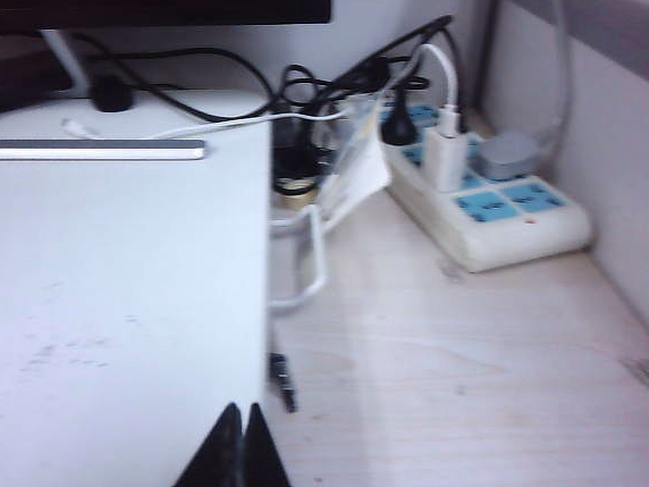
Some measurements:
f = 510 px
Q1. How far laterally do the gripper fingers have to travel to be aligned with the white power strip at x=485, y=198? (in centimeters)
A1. Right: 15 centimeters.

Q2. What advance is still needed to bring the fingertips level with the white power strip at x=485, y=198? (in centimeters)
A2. 28 centimeters.

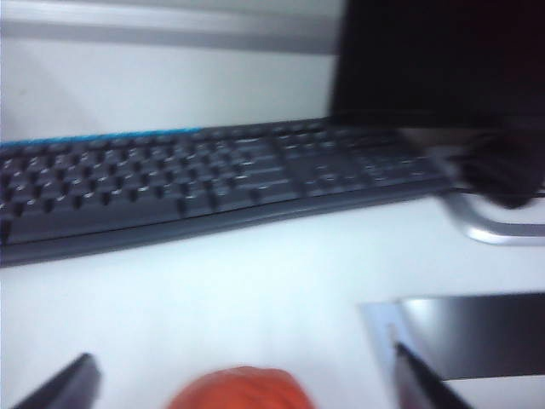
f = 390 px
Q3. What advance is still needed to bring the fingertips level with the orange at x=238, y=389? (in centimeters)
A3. 3 centimeters.

